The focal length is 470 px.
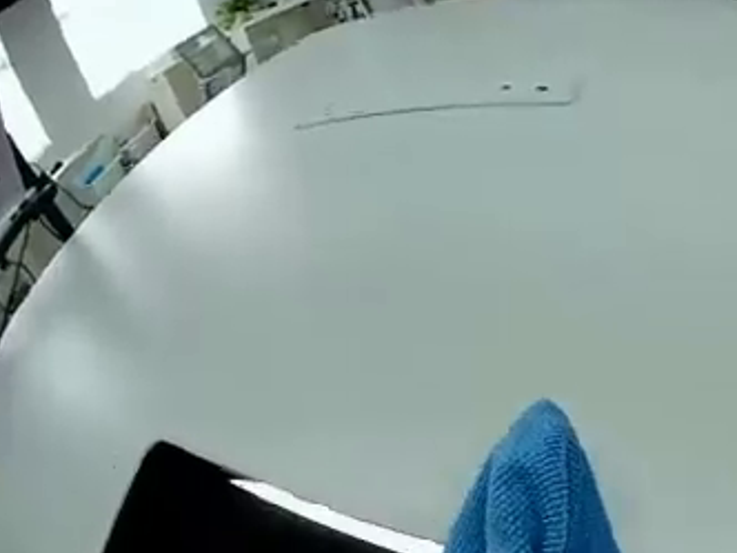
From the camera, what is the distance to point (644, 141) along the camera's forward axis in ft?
0.894

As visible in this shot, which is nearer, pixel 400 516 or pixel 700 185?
pixel 400 516

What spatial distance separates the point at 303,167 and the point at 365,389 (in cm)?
26.4

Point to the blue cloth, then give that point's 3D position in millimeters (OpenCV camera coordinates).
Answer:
[538,485], at (37, 47, 91)

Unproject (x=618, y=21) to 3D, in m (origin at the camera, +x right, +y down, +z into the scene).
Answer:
(0.308, -0.379, 0.517)

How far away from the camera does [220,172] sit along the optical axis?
1.672 ft

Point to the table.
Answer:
[649, 229]

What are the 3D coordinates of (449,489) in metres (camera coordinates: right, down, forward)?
(0.027, 0.077, 0.154)

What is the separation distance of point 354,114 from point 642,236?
0.340m

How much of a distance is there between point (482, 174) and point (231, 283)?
183 mm

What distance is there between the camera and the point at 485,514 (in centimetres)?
9.7

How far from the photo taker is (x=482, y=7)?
30.28 inches

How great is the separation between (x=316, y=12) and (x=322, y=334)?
4.059 metres

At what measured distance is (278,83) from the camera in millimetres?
765

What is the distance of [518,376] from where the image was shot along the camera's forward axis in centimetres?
17.8

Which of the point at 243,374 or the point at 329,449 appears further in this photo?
the point at 243,374

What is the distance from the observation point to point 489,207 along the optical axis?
10.54 inches

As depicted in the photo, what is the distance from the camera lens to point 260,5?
365.1cm

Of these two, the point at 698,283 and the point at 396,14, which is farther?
the point at 396,14
